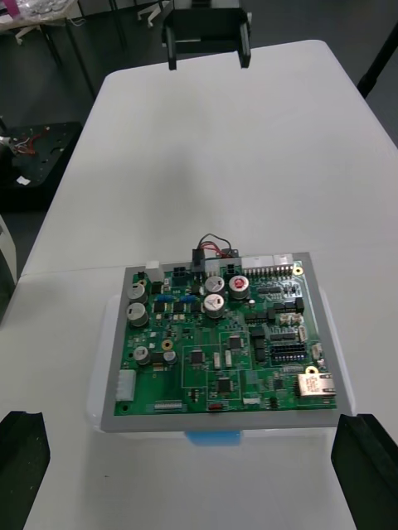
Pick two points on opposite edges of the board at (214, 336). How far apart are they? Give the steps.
Physical size: about 16.9 cm
Endpoints: (124, 339), (317, 334)
Size in pixels = sqrt((317 - 124)^2 + (339 - 334)^2) = 193 px
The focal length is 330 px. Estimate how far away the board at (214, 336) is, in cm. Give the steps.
Depth = focal length * physical size / size in pixels = 330 * 16.9 / 193 = 28.9 cm
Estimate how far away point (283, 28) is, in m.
3.27
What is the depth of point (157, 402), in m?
0.26
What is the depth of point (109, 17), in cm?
440.2
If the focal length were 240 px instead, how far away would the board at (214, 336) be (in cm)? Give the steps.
Depth = focal length * physical size / size in pixels = 240 * 16.9 / 193 = 21.0 cm
